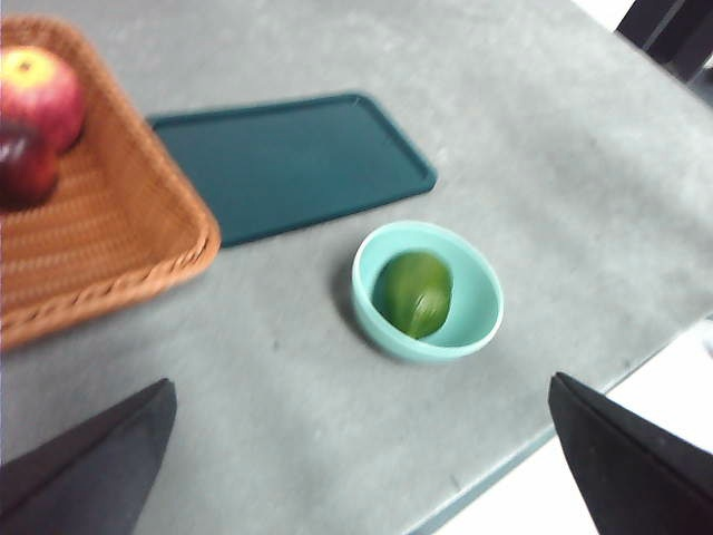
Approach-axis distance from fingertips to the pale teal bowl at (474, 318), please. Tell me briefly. Roughly 0.265 m.
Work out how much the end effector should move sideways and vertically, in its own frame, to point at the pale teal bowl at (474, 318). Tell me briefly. You'd move 0.088 m right and 0.111 m down.
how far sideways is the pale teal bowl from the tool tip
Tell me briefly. Best guess: 0.088 m right.
